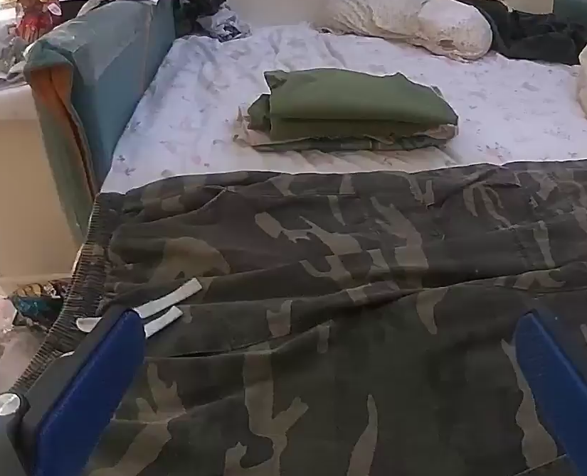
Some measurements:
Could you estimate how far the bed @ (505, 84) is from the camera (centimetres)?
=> Around 91.3 centimetres
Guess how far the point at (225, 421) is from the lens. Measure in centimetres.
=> Around 28.7 centimetres
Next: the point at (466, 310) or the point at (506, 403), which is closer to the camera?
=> The point at (506, 403)
